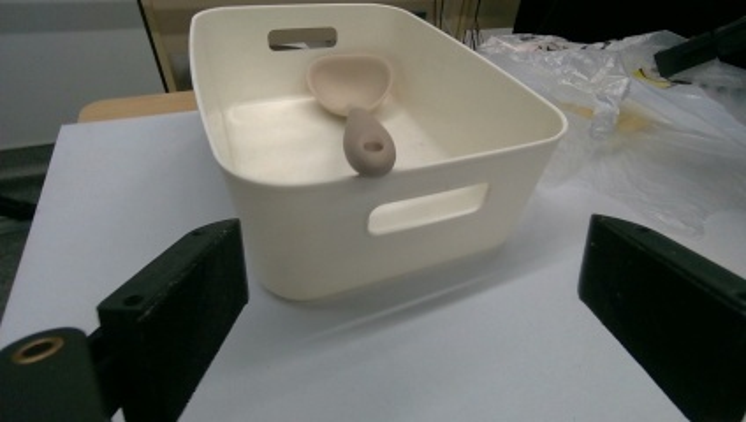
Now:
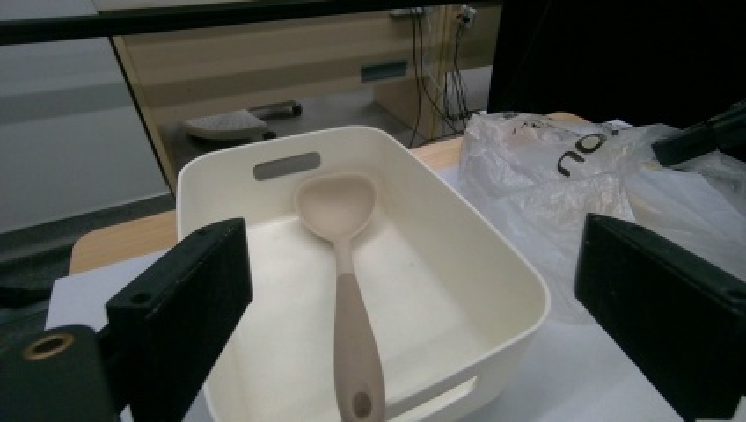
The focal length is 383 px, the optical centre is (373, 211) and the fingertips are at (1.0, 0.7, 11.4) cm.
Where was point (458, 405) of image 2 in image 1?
[464, 224]
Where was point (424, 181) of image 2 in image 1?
[443, 51]
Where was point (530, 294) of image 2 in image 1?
[545, 119]
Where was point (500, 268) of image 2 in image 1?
[515, 114]
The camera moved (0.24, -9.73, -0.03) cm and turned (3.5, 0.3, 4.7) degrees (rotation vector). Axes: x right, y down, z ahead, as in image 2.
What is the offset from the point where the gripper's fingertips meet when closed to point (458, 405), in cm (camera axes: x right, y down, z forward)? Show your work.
In image 1: (464, 224)
Lens distortion: small
With the camera's turn undone = (464, 224) rotated by (-3.5, -0.3, -4.7) degrees = (464, 240)
Disparity in y = 240 - 405 = -165 px
Pixels from centre = 240 - 211 = 29 px
Depth = (focal length × move down - pixels from centre × move ahead) / disparity = (383 × (-9.73) - 29 × (-0.03)) / (-165) = (-3726.59 - (-0.87)) / (-165) = -3725.72 / (-165) = 22.6 cm
Right of the camera = (x - centre x) × depth / focal length = (458 - 373) × 22.6 / 383 = 5.0 cm
Down from the camera = (y - centre y) × depth / focal length = (405 - 211) × 22.6 / 383 = 11.4 cm
From the fingertips = (right, down, depth) - fingertips = (5.0, 11.4, 22.6) - (1.0, 0.7, 11.4) = (4.0, 10.7, 11.2) cm
Between the fingers? no
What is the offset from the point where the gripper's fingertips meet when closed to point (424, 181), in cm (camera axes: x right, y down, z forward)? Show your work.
In image 1: (443, 51)
Lens distortion: small
With the camera's turn undone = (443, 51) rotated by (-3.5, -0.3, -4.7) degrees = (427, 73)
Disparity in y = 73 - 181 = -108 px
Pixels from centre = 73 - 211 = -138 px
Depth = (focal length × move down - pixels from centre × move ahead) / disparity = (383 × (-9.73) - (-138) × (-0.03)) / (-108) = (-3726.59 - 4.14) / (-108) = -3730.73 / (-108) = 34.5 cm
Right of the camera = (x - centre x) × depth / focal length = (424 - 373) × 34.5 / 383 = 4.6 cm
Down from the camera = (y - centre y) × depth / focal length = (181 - 211) × 34.5 / 383 = -2.7 cm
From the fingertips = (right, down, depth) - fingertips = (4.6, -2.7, 34.5) - (1.0, 0.7, 11.4) = (3.6, -3.4, 23.1) cm
Between the fingers? no
